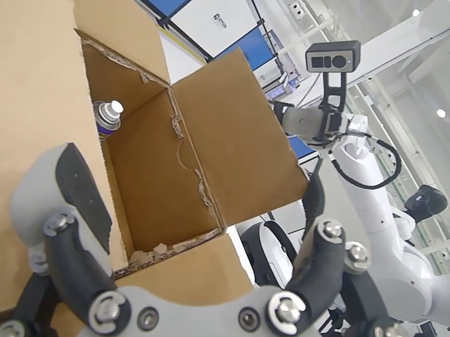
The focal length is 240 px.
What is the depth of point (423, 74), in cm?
693.5
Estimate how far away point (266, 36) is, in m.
4.326
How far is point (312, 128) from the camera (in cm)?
34.4
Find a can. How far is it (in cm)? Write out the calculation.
Pixel: (108, 118)
Edges: (107, 102), (112, 133)
Span in pixels = √((112 − 107)² + (133 − 102)²) = 31 px
True span ≈ 4.2 cm
Depth = focal length × true span / span in pixels = 240 × 4.2 / 31 = 32.5 cm
